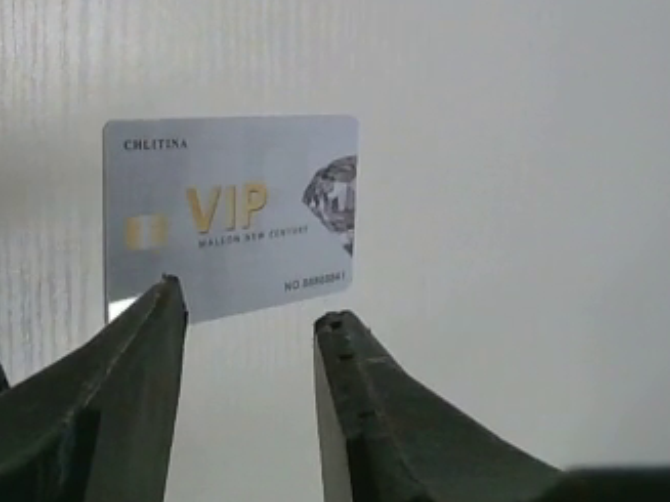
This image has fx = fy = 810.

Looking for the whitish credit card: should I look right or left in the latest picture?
left
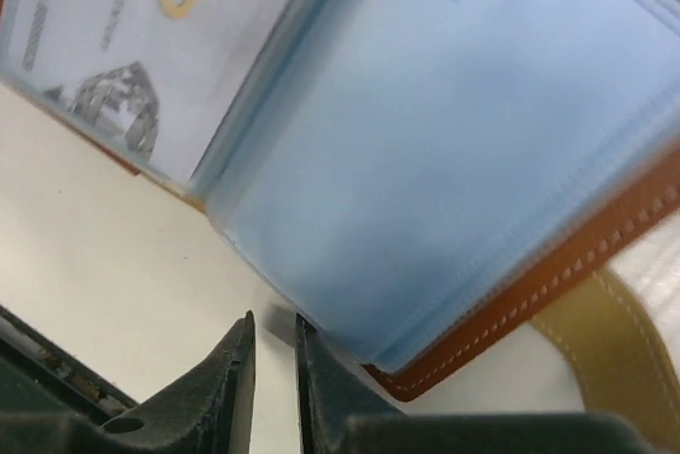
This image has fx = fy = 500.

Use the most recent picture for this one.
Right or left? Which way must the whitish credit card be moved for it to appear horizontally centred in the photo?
right
